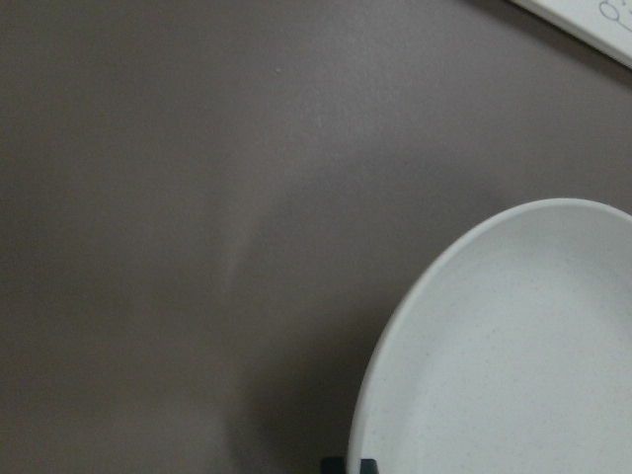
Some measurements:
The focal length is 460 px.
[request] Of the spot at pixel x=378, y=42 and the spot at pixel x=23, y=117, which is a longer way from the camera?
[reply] spot at pixel x=378, y=42
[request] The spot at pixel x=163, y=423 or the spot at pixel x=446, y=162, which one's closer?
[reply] spot at pixel x=163, y=423
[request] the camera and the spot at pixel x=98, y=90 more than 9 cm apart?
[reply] Yep.
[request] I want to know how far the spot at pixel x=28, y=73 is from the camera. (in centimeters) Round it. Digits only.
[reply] 18
